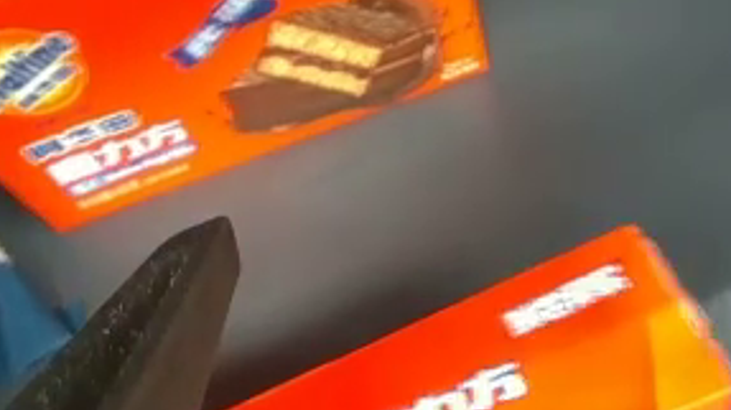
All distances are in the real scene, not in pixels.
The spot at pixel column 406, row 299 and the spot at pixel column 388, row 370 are 0.12 m apart.
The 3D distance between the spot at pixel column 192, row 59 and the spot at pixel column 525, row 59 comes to 0.12 m.
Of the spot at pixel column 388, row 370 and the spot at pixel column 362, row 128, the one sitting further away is the spot at pixel column 362, row 128.
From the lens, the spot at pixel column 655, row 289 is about 0.15 m away.
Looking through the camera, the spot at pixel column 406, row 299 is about 0.28 m away.
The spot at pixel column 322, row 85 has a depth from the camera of 0.31 m.
